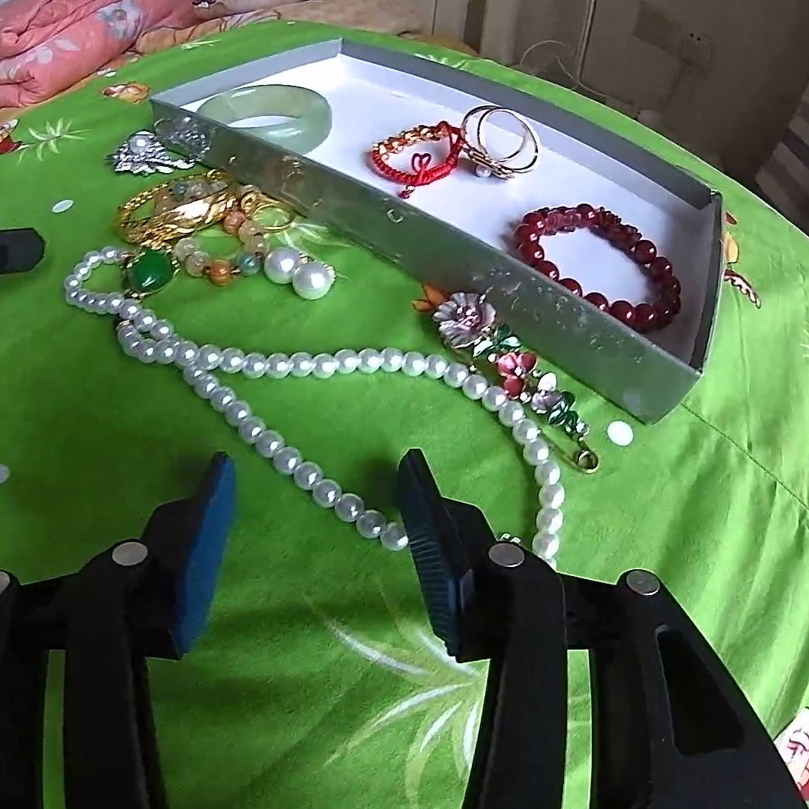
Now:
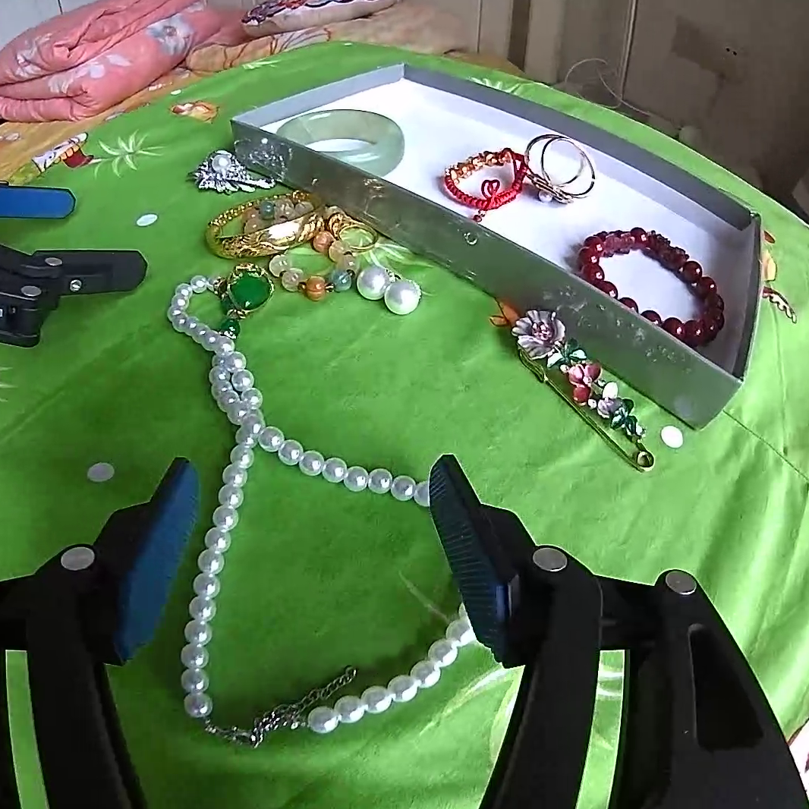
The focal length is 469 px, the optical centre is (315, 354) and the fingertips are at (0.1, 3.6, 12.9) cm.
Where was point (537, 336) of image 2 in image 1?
[462, 322]
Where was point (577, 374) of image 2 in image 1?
[509, 364]
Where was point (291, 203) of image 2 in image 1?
[204, 182]
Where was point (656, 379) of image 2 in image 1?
[601, 369]
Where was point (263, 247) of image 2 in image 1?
[169, 229]
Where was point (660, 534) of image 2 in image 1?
[605, 546]
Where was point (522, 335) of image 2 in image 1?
[445, 320]
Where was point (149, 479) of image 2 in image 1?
[43, 481]
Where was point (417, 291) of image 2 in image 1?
[330, 273]
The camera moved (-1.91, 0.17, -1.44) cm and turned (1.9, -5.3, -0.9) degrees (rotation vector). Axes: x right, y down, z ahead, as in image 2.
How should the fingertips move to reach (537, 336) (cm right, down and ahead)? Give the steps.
Match in image 1: (462, 322)
Lens distortion: too large to triangulate
Depth by eye ~ 15.8 cm
Right of the camera ~ 8.1 cm
Down from the camera ~ -0.7 cm
From the fingertips = (right, down, depth) - fingertips = (8.1, -0.7, 15.8) - (0.1, 3.6, 12.9) = (8.0, -4.3, 2.9) cm
Between the fingers? no
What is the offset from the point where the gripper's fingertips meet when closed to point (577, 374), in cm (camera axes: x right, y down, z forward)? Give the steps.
Match in image 1: (509, 364)
Lens distortion: too large to triangulate
Depth by eye ~ 14.8 cm
Right of the camera ~ 9.3 cm
Down from the camera ~ 0.7 cm
From the fingertips = (right, down, depth) - fingertips = (9.3, 0.7, 14.8) - (0.1, 3.6, 12.9) = (9.2, -2.9, 1.9) cm
Between the fingers? no
